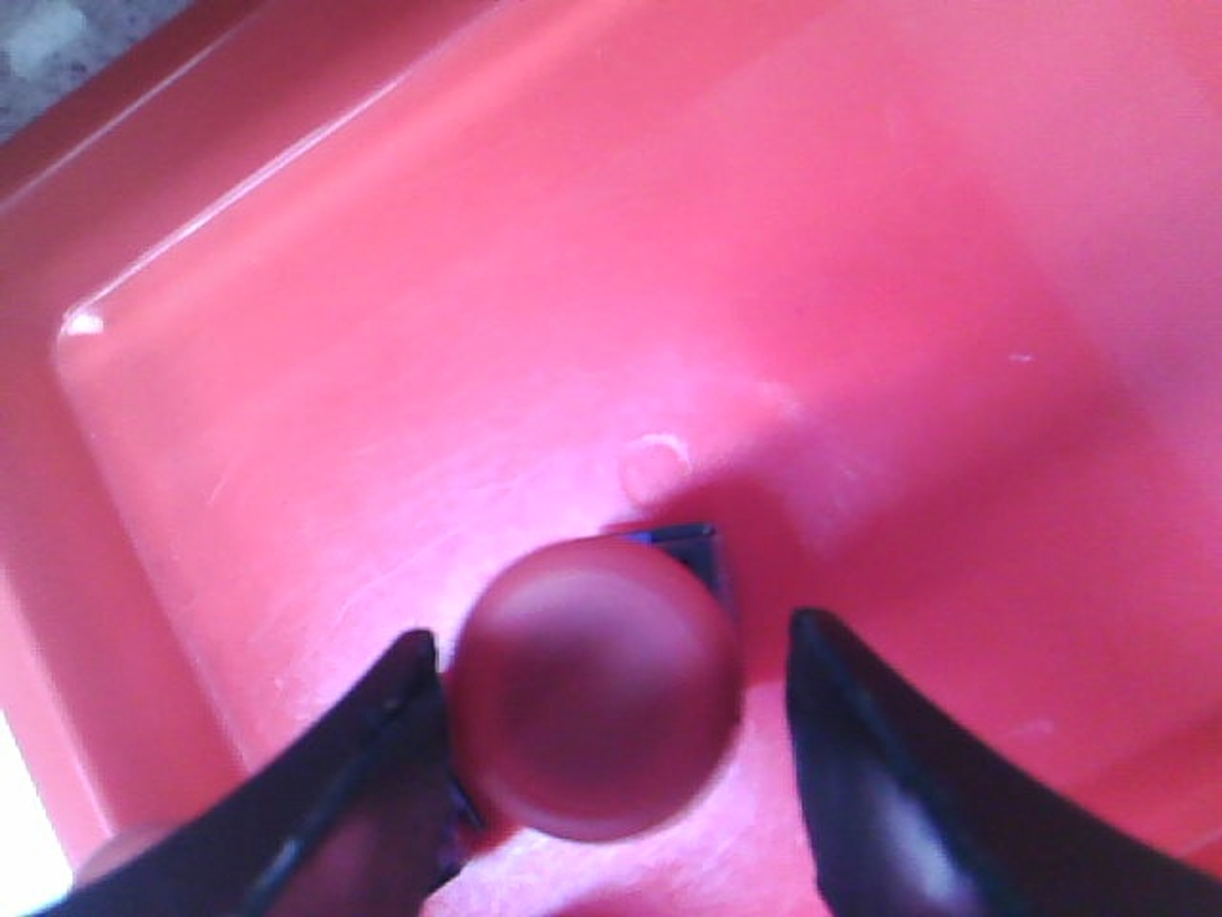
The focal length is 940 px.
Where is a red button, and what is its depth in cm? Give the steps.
Pixel: (602, 690)
Edges: (574, 542), (616, 839)
Span in pixels = √((616 - 574)² + (839 - 542)²) = 300 px
Physical span ≈ 3.6 cm
Distance from the camera = focal length × physical span / span in pixels = 940 × 3.6 / 300 = 11.3 cm
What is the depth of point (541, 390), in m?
0.203
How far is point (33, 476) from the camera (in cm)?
21.2
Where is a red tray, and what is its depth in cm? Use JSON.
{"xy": [384, 287], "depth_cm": 21.2}
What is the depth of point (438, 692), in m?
0.104
